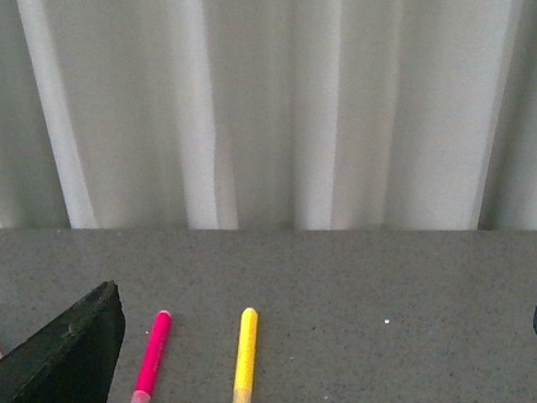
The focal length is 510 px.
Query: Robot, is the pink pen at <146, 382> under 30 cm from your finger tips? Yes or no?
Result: No.
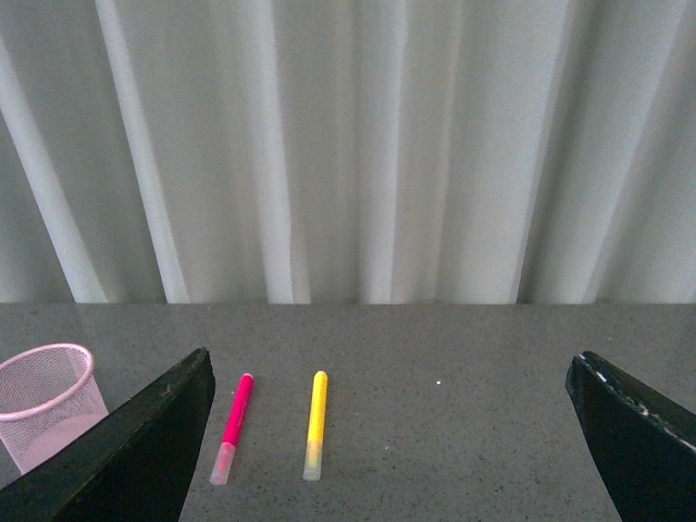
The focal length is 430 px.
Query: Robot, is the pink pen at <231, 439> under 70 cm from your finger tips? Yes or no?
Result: Yes.
